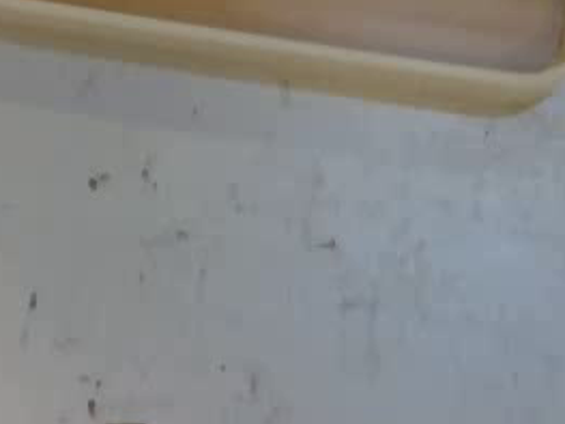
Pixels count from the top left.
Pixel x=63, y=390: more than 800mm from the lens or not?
no
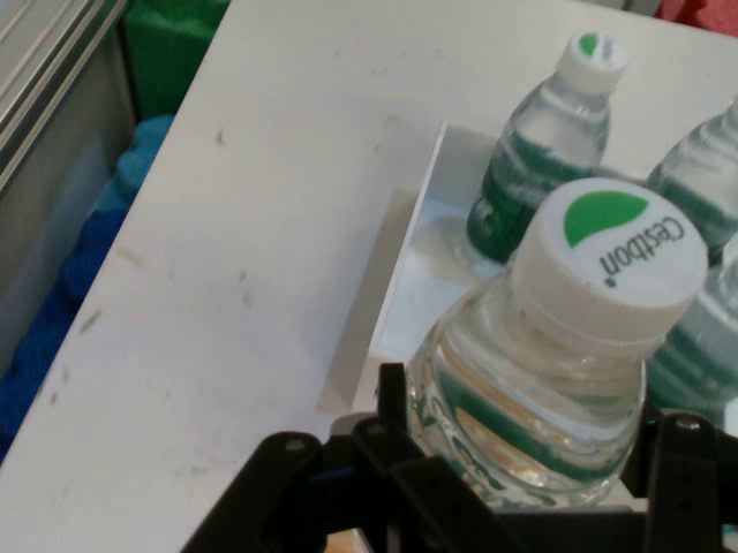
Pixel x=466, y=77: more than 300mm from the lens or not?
yes
